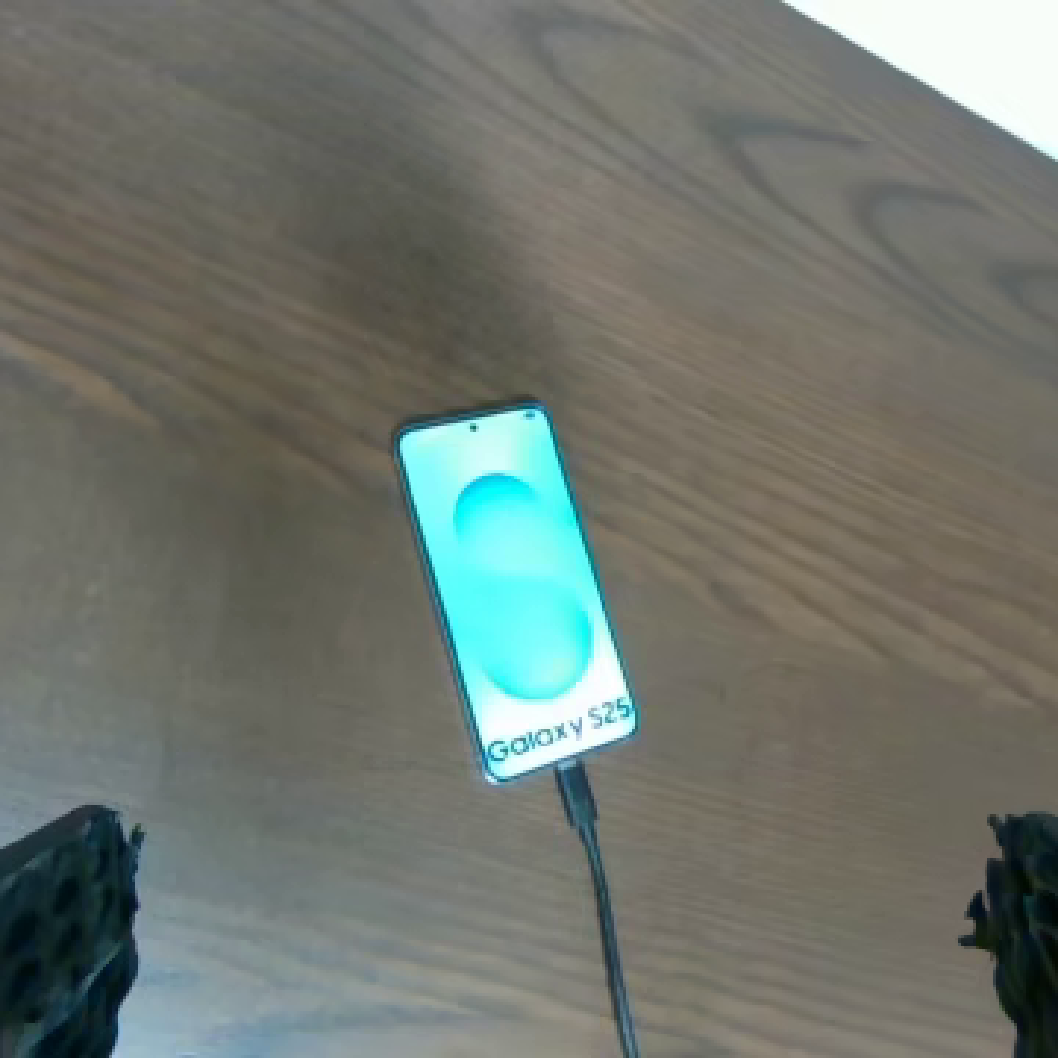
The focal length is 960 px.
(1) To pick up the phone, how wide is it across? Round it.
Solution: 7 cm
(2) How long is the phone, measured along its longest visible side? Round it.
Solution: 15 cm
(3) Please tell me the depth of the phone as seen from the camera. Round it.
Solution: 39 cm
